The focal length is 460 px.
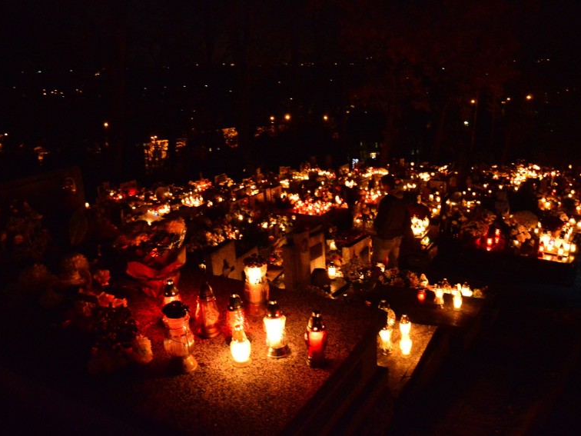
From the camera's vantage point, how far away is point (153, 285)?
431 centimetres

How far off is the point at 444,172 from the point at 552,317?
10406 millimetres

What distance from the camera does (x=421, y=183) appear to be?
15097 millimetres

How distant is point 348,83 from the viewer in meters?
22.9

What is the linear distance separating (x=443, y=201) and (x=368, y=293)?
724cm

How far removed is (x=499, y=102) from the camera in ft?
85.1

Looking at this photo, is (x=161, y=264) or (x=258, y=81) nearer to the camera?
(x=161, y=264)

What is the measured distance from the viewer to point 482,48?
62.0ft

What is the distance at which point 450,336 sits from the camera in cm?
610

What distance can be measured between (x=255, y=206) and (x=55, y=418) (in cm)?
1025

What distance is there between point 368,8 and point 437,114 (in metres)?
10.3

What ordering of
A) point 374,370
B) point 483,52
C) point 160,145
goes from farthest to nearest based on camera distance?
point 160,145
point 483,52
point 374,370

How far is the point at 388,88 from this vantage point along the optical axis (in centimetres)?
1987

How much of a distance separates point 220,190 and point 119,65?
6789 millimetres

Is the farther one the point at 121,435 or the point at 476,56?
the point at 476,56

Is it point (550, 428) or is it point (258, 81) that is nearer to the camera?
point (550, 428)

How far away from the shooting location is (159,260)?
14.1 feet

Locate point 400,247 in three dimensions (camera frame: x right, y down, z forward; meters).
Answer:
(2.47, 0.67, 10.32)

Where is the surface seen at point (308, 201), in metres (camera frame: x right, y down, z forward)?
(0.52, -0.46, 13.35)

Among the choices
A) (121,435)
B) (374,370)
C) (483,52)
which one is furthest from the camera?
(483,52)

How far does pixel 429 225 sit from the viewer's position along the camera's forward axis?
11.3 metres

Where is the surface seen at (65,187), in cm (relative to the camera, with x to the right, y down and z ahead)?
(-259, -35, 540)

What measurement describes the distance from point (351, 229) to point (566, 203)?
23.4 ft
